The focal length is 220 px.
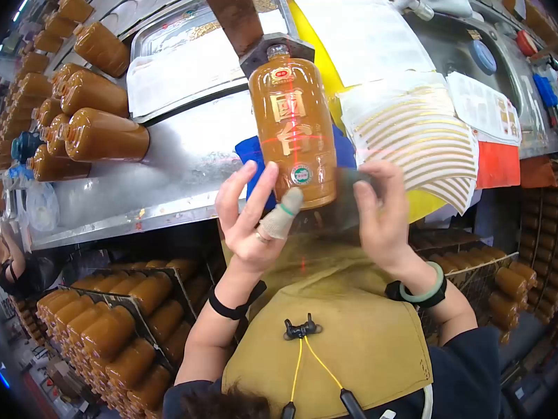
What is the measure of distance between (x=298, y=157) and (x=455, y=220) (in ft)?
4.451

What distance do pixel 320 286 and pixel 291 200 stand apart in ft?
0.531

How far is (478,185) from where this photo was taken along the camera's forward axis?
29.2cm

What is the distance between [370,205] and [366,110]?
159mm

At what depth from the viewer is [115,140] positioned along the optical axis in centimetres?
30.5

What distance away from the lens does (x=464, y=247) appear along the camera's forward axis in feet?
2.299

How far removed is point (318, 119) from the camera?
19.9 centimetres

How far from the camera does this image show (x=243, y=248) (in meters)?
0.231

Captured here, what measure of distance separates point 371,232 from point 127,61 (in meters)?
0.573

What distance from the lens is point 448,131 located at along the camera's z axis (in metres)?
0.270

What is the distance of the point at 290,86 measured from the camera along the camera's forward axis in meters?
0.181

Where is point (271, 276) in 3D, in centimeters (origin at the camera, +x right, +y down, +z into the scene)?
(-1.4, 12.8, 39.6)

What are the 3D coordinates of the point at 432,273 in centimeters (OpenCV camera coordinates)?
(21.7, 9.3, 23.8)

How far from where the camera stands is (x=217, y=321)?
31.1 cm

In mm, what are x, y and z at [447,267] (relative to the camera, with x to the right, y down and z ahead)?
(618, 221, 589)

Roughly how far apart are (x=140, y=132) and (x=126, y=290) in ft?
1.528

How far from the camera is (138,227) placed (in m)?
0.374

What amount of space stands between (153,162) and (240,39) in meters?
0.278
